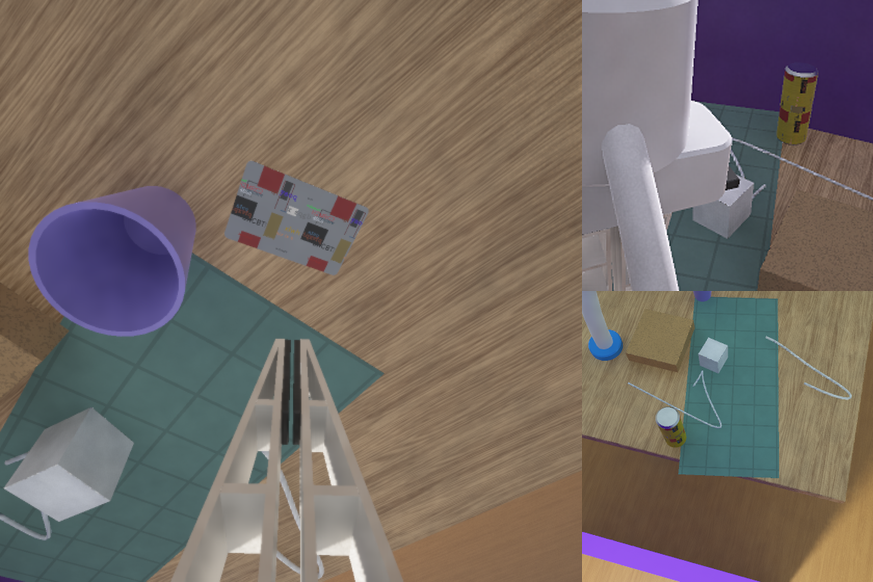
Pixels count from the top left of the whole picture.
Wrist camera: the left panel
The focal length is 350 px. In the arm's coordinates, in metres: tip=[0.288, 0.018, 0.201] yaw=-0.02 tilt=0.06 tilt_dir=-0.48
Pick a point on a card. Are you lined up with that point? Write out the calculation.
Card: at (293, 219)
Going straight down, the gripper lands at: (283, 223)
Offset right in the picture ≈ 0.007 m
Offset up in the picture ≈ 0.002 m
Picture right, in the arm's axes = (cos(yaw), sin(yaw)) = (cos(-0.02), sin(-0.02)) = (1.000, -0.020)
Picture up, in the arm's axes = (-sin(yaw), cos(yaw)) = (0.020, 1.000)
Move = offset right × picture right + offset up × picture up = 0.007 × (1.000, -0.020) + 0.002 × (0.020, 1.000) = (0.007, 0.002) m
New position = tip + move = (0.288, 0.018) + (0.007, 0.002) = (0.295, 0.020) m
Length of the move = √(0.007² + 0.002²) = 0.007 m
Lined up (within 0.02 m)? 0.007 < 0.02, so yes
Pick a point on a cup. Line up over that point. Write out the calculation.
Cup: at (115, 260)
Going straight down, the gripper lands at: (283, 223)
Offset right in the picture ≈ -0.103 m
Offset up in the picture ≈ -0.014 m
Picture right, in the arm's axes = (cos(yaw), sin(yaw)) = (cos(-0.02), sin(-0.02)) = (1.000, -0.020)
Picture up, in the arm's axes = (-sin(yaw), cos(yaw)) = (0.020, 1.000)
Move = offset right × picture right + offset up × picture up = -0.103 × (1.000, -0.020) + (-0.014) × (0.020, 1.000) = (-0.103, -0.012) m
New position = tip + move = (0.288, 0.018) + (-0.103, -0.012) = (0.185, 0.006) m
Length of the move = √((-0.103)² + (-0.012)²) = 0.104 m
Already lined up (within 0.02 m)? 0.104 ≥ 0.02, so no
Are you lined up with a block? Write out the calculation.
Block: at (72, 466)
Going straight down, the gripper lands at: (283, 223)
Offset right in the picture ≈ -0.165 m
Offset up in the picture ≈ -0.178 m
Picture right, in the arm's axes = (cos(yaw), sin(yaw)) = (cos(-0.02), sin(-0.02)) = (1.000, -0.020)
Picture up, in the arm's axes = (-sin(yaw), cos(yaw)) = (0.020, 1.000)
Move = offset right × picture right + offset up × picture up = -0.165 × (1.000, -0.020) + (-0.178) × (0.020, 1.000) = (-0.169, -0.175) m
New position = tip + move = (0.288, 0.018) + (-0.169, -0.175) = (0.119, -0.157) m
Length of the move = √((-0.169)² + (-0.175)²) = 0.243 m
Lined up (within 0.02 m)? 0.243 ≥ 0.02, so no
